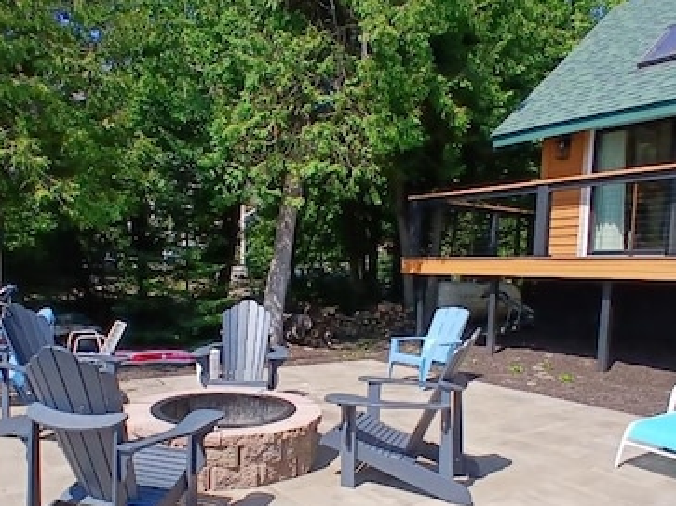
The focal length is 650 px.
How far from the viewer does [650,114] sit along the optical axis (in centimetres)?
878

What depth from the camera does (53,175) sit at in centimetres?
854

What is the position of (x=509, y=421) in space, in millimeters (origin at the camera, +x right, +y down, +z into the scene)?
(1551, 1547, 5874)

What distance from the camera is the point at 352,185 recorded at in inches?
364

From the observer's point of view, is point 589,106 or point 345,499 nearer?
point 345,499

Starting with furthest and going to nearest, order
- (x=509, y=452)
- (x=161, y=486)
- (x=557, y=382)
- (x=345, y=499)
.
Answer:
(x=557, y=382), (x=509, y=452), (x=345, y=499), (x=161, y=486)

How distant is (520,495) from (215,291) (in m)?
9.60

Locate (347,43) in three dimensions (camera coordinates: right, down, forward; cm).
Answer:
(11, -304, 998)

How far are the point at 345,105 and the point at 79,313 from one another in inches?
251

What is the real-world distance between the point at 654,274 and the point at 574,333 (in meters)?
2.77

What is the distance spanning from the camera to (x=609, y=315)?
8.02 metres

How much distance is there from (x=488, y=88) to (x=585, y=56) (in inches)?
70.7

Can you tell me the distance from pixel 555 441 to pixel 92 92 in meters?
7.17

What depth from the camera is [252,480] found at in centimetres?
386

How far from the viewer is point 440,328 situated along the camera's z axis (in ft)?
24.3

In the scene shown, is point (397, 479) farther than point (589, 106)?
No

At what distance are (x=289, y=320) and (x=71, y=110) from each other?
4.90m

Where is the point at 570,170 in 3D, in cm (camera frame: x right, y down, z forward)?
(353, -122, 1037)

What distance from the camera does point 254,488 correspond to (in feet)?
12.7

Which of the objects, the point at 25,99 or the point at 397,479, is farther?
the point at 25,99

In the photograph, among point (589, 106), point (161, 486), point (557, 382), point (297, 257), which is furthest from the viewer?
point (297, 257)

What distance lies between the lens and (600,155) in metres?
10.1

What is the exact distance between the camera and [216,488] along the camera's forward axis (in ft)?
12.4
